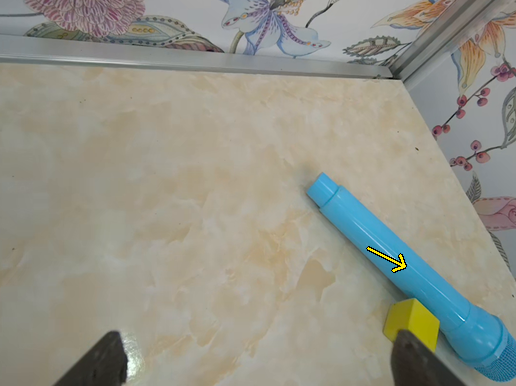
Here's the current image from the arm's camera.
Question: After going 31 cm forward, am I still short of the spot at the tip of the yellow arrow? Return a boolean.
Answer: false

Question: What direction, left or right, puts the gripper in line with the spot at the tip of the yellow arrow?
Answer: Right.

